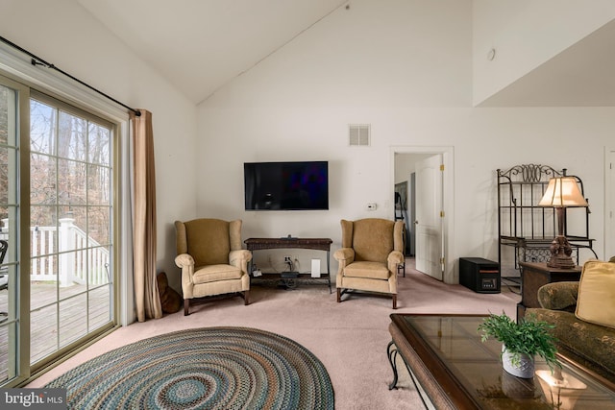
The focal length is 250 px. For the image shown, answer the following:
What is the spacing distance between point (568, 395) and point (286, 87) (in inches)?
159

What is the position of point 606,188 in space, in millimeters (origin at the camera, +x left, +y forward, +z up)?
(-4394, 3717, 240)

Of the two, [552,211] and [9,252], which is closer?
[9,252]

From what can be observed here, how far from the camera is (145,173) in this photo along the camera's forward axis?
2471mm

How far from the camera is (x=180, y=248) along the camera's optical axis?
117 inches

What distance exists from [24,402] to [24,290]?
2.09 ft

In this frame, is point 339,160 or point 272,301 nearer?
point 272,301

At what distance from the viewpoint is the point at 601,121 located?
3.74 metres

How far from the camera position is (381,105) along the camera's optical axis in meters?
3.86

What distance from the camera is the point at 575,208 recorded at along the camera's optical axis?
3.74 m

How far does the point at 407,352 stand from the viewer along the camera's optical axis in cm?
127

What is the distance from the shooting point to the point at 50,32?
171 cm

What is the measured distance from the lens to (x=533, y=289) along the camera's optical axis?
7.06 feet

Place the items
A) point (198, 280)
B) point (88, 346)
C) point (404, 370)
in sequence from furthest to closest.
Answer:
point (198, 280) > point (88, 346) > point (404, 370)

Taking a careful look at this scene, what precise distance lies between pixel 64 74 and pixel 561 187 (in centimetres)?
405

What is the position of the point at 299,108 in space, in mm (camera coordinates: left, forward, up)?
(125, 3885, 1489)

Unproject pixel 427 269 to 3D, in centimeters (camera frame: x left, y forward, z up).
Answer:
(-201, 425, -108)

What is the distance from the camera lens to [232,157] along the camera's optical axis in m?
3.90

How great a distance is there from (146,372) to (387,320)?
205 cm

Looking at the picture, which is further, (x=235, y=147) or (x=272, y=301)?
(x=235, y=147)

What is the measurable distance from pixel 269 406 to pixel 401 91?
4054 millimetres

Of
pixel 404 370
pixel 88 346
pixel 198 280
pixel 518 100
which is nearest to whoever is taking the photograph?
pixel 404 370

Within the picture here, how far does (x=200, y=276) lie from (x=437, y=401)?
7.82 ft
